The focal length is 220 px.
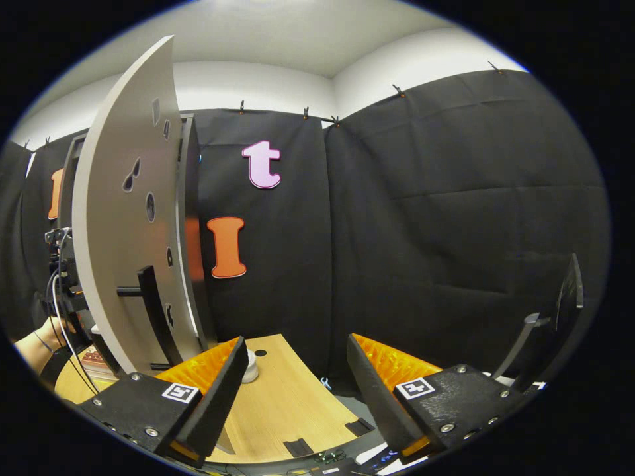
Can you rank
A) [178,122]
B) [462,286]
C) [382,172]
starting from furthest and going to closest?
[382,172] → [462,286] → [178,122]

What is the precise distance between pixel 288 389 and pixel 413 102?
134.0cm

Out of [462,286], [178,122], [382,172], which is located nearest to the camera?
[178,122]

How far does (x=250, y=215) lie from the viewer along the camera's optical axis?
923 mm

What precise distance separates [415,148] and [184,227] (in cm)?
83.5

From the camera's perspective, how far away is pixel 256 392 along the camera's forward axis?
510 mm

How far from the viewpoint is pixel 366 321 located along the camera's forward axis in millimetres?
947

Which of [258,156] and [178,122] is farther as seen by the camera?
[258,156]

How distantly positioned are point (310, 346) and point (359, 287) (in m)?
0.51

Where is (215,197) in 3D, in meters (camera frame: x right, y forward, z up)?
(-0.444, 0.837, 0.207)

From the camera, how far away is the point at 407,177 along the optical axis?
2.479 feet

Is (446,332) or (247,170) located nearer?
(446,332)

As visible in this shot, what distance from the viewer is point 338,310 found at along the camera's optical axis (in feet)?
3.67

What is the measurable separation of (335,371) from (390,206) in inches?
45.57

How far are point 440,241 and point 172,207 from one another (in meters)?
0.80

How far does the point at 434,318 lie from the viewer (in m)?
0.65

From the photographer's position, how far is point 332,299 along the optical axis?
3.820 ft

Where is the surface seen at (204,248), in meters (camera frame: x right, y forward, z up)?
(-0.481, 0.814, -0.052)

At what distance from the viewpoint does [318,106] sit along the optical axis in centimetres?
121.4

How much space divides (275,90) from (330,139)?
56.7 centimetres

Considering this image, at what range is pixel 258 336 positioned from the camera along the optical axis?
94.1 cm

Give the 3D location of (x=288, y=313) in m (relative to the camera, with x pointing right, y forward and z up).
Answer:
(-0.144, 1.019, -0.443)

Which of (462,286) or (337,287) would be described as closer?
(462,286)
